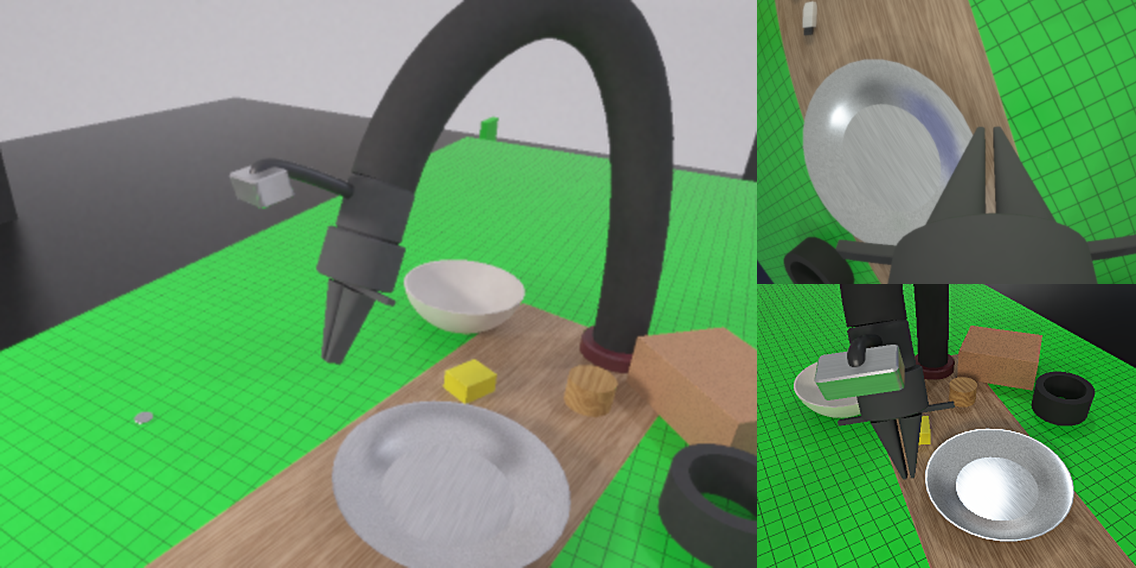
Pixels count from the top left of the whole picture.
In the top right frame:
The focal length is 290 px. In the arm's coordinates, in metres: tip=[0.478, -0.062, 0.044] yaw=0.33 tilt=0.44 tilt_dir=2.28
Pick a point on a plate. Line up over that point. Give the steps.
Plate: pixel (882, 147)
Going straight down, the gripper lands at: (1006, 109)
Offset right in the image ≈ -0.129 m
Offset up in the image ≈ -0.041 m
Image right, in the arm's axes = (cos(yaw), sin(yaw)) = (cos(0.33), sin(0.33)) = (0.946, 0.324)
Image up, in the arm's axes = (-sin(yaw), cos(yaw)) = (-0.324, 0.946)
Move = offset right × image right + offset up × image up = -0.129 × (0.946, 0.324) + (-0.041) × (-0.324, 0.946) = (-0.109, -0.081) m
Goal = tip + move = (0.478, -0.062) + (-0.109, -0.081) = (0.369, -0.143) m
Distance to move = √((-0.109)² + (-0.081)²) = 0.136 m
Lined up already (within 0.02 m)? 0.136 ≥ 0.02, so no
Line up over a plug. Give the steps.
Plug: pixel (810, 17)
Going straight down, the gripper lands at: (1006, 109)
Offset right in the image ≈ -0.217 m
Offset up in the image ≈ 0.105 m
Image right, in the arm's axes = (cos(yaw), sin(yaw)) = (cos(0.33), sin(0.33)) = (0.946, 0.324)
Image up, in the arm's axes = (-sin(yaw), cos(yaw)) = (-0.324, 0.946)
Move = offset right × image right + offset up × image up = -0.217 × (0.946, 0.324) + 0.105 × (-0.324, 0.946) = (-0.239, 0.029) m
Goal = tip + move = (0.478, -0.062) + (-0.239, 0.029) = (0.239, -0.033) m
Distance to move = √((-0.239)² + 0.029²) = 0.241 m
Lined up already (within 0.02 m)? 0.241 ≥ 0.02, so no
